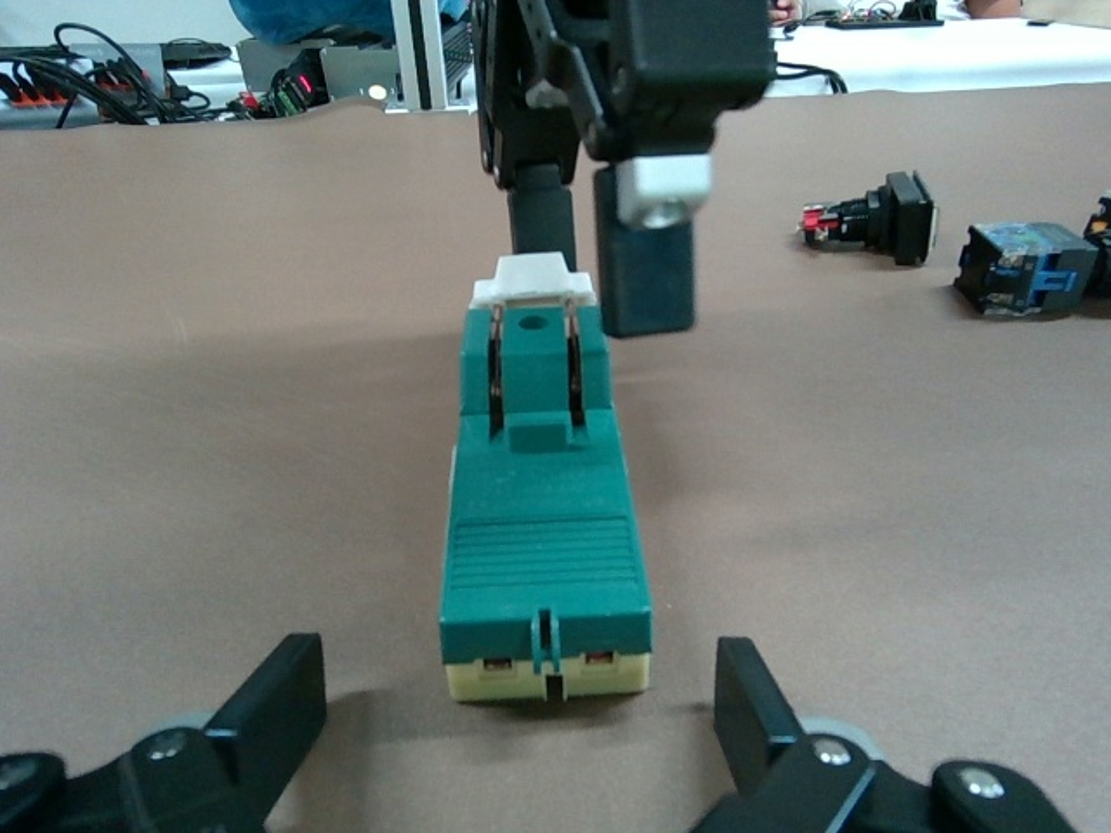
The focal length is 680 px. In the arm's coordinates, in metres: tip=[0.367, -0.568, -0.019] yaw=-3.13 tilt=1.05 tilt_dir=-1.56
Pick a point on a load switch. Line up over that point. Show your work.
Load switch: at (542, 504)
Spot straight below the gripper: (518, 678)
Error right in the image ≈ 0.007 m
Error up in the image ≈ 0.020 m
Image right, in the arm's axes = (cos(yaw), sin(yaw)) = (cos(-3.13), sin(-3.13)) = (-1.000, -0.012)
Image up, in the arm's axes = (-sin(yaw), cos(yaw)) = (0.012, -1.000)
Move = error right * image right + error up * image up = 0.007 * (-1.000, -0.012) + 0.020 * (0.012, -1.000) = (-0.007, -0.020) m
Target = tip + move = (0.367, -0.568) + (-0.007, -0.020) = (0.360, -0.588) m
Length of the move = sqrt((-0.007)^2 + (-0.020)^2) = 0.021 m
Lined up to begin with (within 0.02 m)? 0.021 >= 0.02, so no
